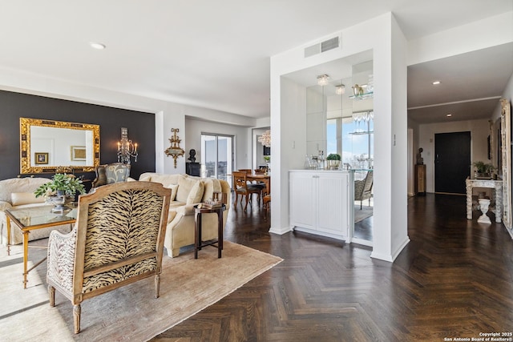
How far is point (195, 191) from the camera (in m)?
3.369
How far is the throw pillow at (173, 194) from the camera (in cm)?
428.1
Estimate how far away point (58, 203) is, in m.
2.873
